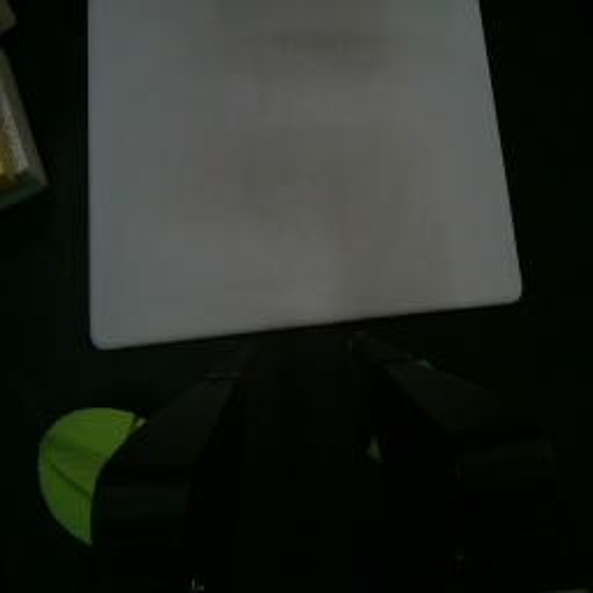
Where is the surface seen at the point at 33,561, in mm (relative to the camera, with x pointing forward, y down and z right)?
(192, 106, -138)

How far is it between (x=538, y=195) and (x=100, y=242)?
289 mm

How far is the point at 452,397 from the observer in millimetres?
90

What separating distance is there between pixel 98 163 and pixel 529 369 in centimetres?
28.8

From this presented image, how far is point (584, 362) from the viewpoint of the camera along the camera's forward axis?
0.792 ft

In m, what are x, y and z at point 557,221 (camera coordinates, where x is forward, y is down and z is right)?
(0.250, -0.041, 0.187)

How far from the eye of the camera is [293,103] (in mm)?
228

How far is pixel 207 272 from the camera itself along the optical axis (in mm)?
212

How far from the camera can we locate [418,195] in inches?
9.21

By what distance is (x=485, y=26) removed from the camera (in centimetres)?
25.9

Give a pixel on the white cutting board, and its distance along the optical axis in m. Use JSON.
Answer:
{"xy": [297, 165], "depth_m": 0.225}

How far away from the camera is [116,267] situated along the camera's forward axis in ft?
0.678

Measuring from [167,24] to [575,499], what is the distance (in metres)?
0.343

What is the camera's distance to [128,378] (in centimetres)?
20.7

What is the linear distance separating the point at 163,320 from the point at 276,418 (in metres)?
0.078

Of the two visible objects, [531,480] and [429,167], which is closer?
[531,480]

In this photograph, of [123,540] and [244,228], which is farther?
[244,228]

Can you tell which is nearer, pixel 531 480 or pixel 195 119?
pixel 531 480
